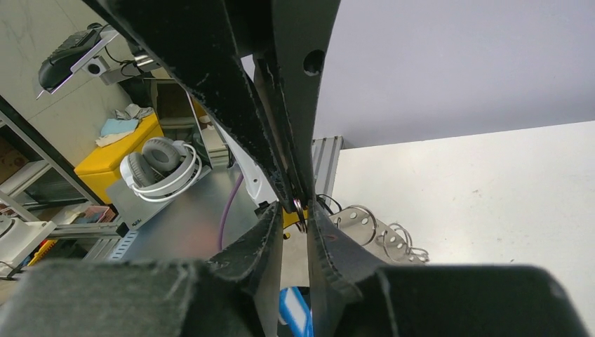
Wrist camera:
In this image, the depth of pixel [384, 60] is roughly 24 inches.
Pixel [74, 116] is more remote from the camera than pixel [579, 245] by 75 inches.
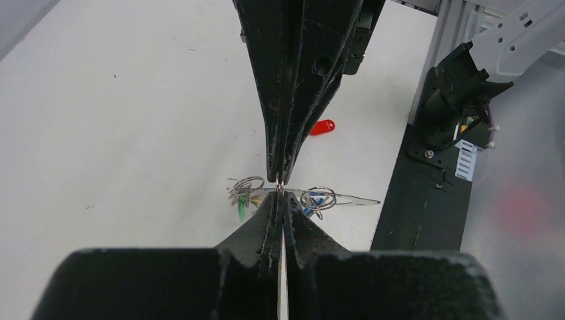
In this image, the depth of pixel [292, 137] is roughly 6 inches.
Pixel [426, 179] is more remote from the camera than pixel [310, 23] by 14 inches.
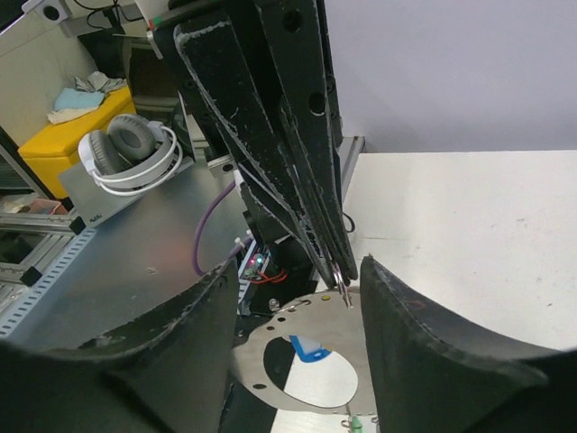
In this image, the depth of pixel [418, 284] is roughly 19 inches.
